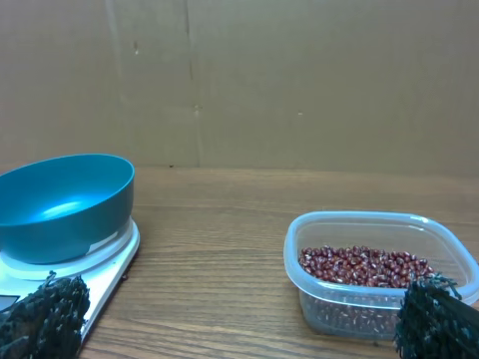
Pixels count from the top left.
**Question:** What's the lateral misalignment of the container located at (348, 310) relative to the jaws? Say it as you would aloud.
**Answer:** three inches to the right

**Question:** Compute the distance between the fingertips and the white scale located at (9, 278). Say it as you would aloud.
**Answer:** fourteen inches

**Question:** In the picture from the camera on the wrist, what's the up/down difference between the container located at (348, 310) and the gripper's direction line? Say it as you would aloud.
**Answer:** five inches down

**Question:** What direction, left or right, puts the gripper in line with the sky-blue bowl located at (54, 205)?
**Answer:** left

**Question:** What is the remaining forward travel for the fingers to reach the container located at (348, 310)? Say it as you would aloud.
**Answer:** five inches

